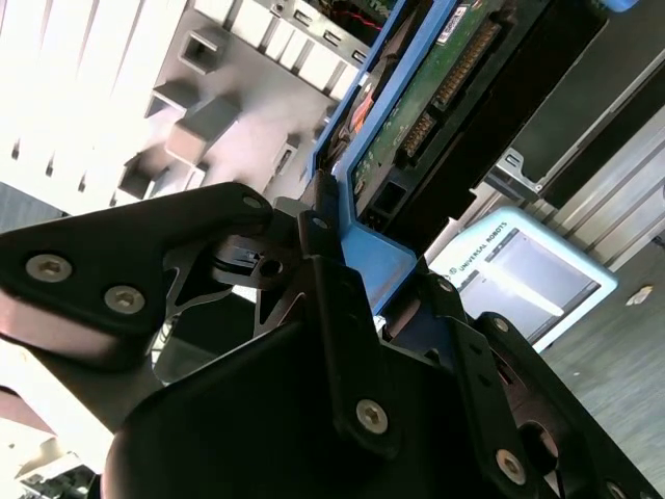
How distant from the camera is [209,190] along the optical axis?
0.355ft

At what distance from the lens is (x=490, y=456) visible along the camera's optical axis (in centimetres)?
7.1

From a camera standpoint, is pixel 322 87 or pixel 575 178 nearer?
pixel 575 178

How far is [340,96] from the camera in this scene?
44.4 cm

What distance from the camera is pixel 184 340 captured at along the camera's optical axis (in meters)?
1.22

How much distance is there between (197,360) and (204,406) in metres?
1.31

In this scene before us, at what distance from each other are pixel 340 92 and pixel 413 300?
0.36 metres

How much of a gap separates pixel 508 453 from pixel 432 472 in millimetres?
16

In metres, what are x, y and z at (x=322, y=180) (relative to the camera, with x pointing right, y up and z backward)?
(-0.003, 0.025, -0.157)

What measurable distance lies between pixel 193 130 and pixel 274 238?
251mm

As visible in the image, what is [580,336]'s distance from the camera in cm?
169.9

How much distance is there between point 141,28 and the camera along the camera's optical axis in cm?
41.6

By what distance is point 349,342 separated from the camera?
3.13 inches

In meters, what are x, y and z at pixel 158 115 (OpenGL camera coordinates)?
(-0.191, 0.144, -0.453)

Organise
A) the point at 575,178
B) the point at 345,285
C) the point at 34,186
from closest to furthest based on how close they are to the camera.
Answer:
the point at 345,285 < the point at 575,178 < the point at 34,186

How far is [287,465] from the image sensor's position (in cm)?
6.1

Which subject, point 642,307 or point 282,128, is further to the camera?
point 642,307

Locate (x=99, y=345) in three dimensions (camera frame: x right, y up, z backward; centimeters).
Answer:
(-3.8, -1.6, -6.7)

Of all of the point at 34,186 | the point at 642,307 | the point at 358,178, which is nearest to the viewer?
the point at 358,178

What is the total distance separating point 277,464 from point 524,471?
4.5cm

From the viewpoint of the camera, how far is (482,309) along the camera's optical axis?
54.9cm

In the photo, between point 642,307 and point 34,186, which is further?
point 642,307

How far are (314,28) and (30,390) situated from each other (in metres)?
0.26
